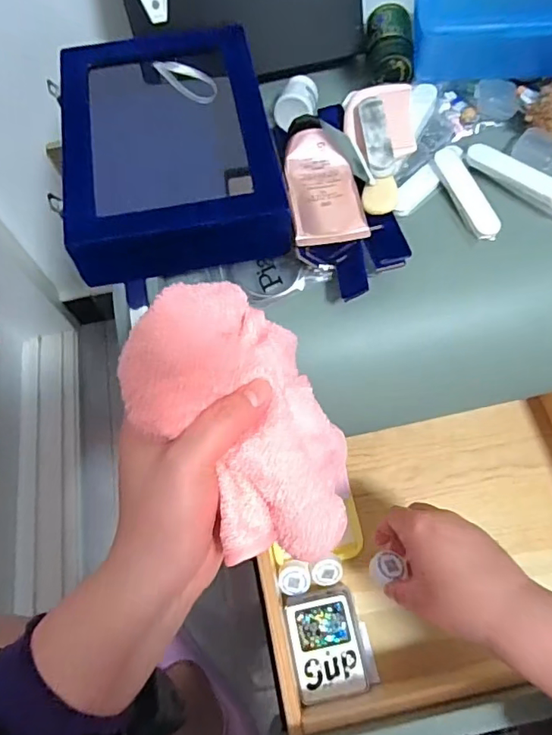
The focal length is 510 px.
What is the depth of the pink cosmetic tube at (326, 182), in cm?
38.1
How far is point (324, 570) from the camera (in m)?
0.467
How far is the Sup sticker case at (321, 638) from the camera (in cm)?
44.5
